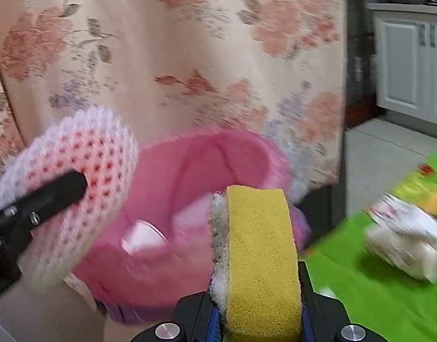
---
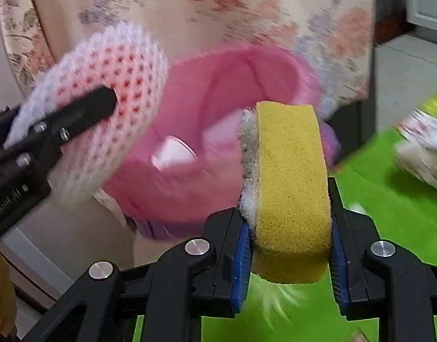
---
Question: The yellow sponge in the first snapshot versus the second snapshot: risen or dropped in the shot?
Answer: dropped

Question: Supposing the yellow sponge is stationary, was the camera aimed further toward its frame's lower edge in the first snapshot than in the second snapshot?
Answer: no

